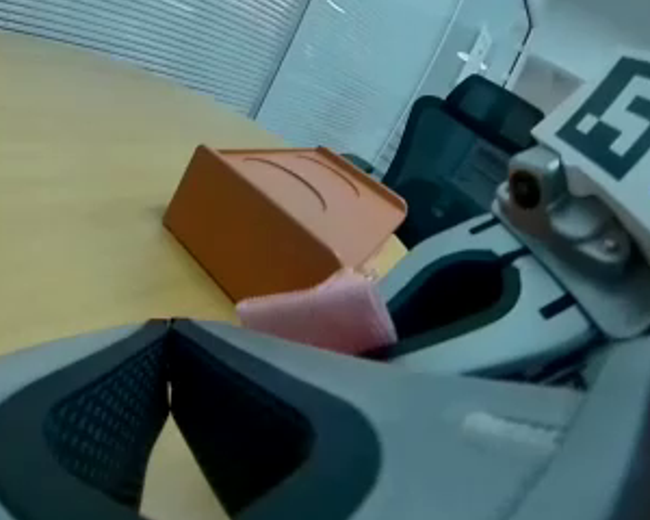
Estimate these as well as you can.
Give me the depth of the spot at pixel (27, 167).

Around 18.7 cm

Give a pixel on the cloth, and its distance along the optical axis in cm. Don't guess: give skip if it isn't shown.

(321, 313), 14.9 cm

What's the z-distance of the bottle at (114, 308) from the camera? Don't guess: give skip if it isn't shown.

skip

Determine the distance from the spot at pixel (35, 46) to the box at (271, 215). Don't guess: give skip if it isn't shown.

Around 64.4 cm

